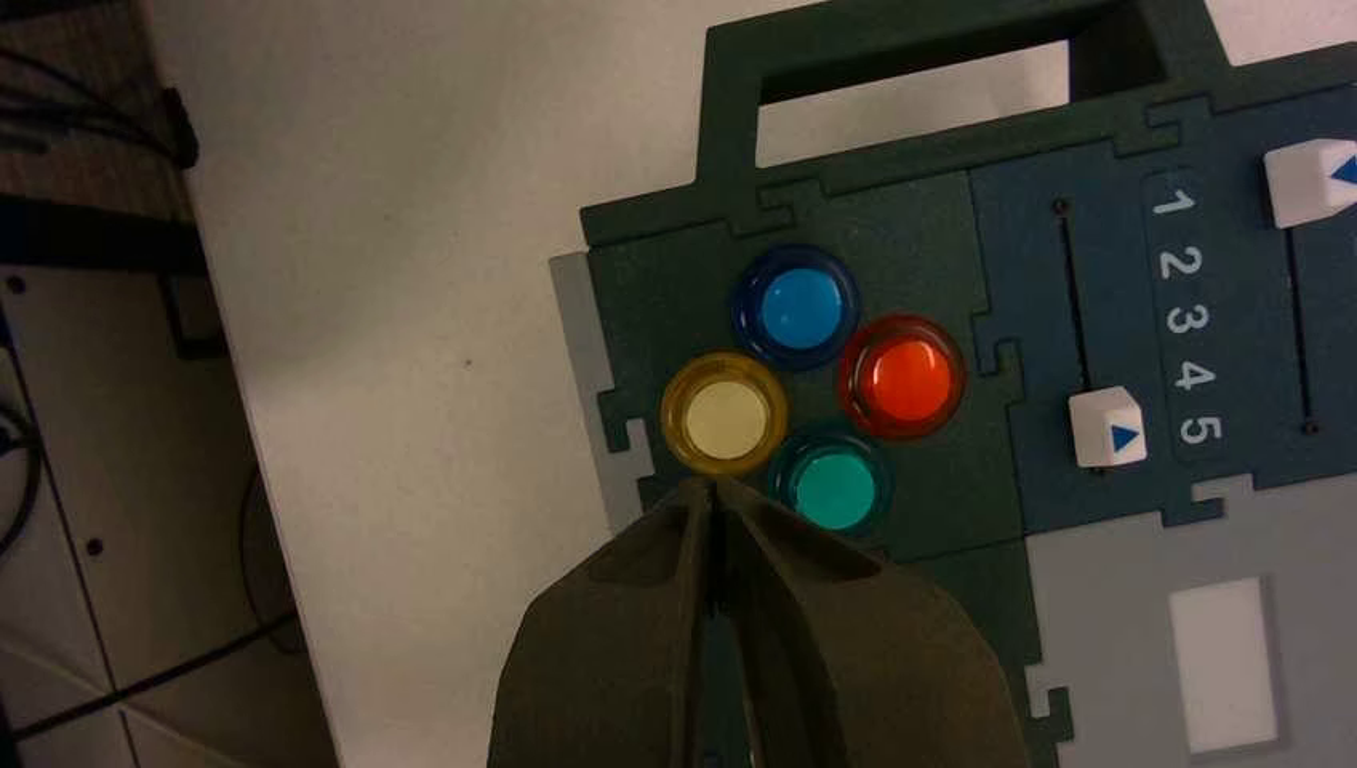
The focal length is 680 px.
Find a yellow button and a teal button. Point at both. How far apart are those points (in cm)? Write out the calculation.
Yellow button: at (724, 413), depth ~ 17.3 cm
Teal button: at (832, 487), depth ~ 17.3 cm
Difference across the image ~ 3.4 cm
Depth difference = 17.3 - 17.3 = 0.0 cm
Distance = sqrt(difference across the image**2 + depth difference**2) = sqrt(3.4**2 + 0.0**2) = 3.4 cm
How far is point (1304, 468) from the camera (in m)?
0.179
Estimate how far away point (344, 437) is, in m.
0.273
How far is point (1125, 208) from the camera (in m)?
0.171
